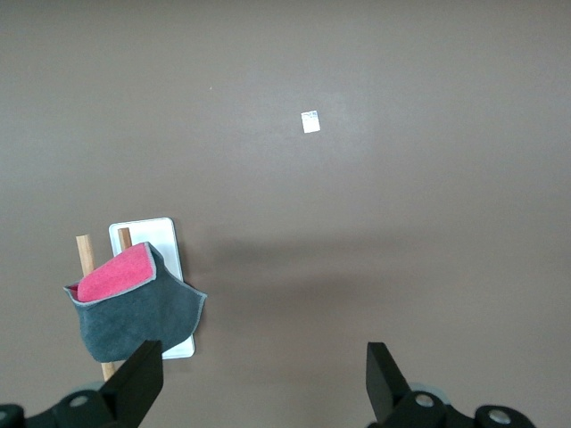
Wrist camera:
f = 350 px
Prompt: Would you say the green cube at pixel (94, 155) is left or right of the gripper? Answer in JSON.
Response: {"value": null}

